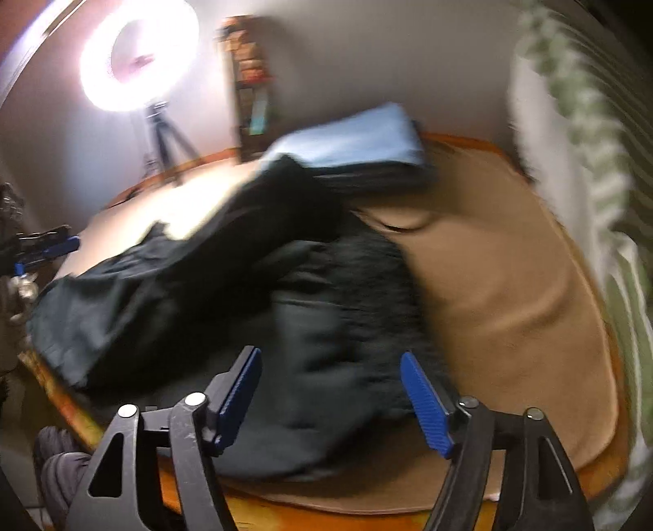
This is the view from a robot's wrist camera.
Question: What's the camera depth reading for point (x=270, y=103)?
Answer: ~0.419 m

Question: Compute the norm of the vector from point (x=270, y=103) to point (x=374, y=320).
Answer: ~0.490 m

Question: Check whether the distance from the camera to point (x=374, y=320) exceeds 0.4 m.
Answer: no

